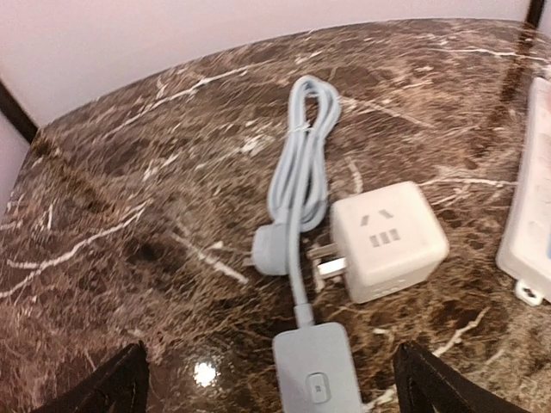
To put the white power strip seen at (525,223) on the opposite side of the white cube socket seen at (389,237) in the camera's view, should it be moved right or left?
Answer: Left
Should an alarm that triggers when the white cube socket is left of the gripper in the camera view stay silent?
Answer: Yes
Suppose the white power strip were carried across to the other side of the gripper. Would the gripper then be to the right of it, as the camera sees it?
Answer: Yes
